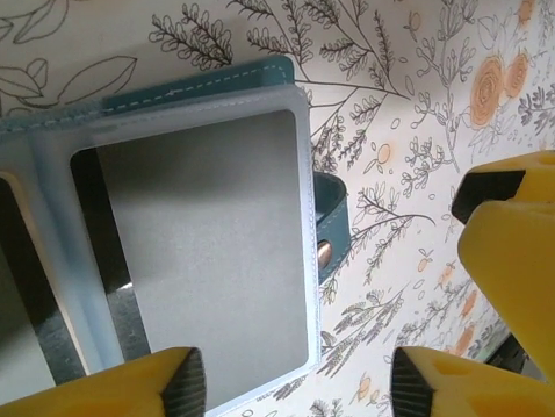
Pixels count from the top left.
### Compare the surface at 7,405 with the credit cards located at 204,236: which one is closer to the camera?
the surface at 7,405

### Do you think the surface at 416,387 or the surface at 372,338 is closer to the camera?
the surface at 416,387

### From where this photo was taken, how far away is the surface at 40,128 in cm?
approx. 9.3cm

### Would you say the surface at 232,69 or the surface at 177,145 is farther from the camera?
the surface at 232,69

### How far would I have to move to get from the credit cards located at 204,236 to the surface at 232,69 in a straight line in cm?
approx. 4.8cm

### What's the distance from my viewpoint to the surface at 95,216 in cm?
approx. 9.9cm

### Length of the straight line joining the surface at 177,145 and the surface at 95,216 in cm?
approx. 2.3cm

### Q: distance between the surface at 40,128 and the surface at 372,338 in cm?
approx. 19.6cm

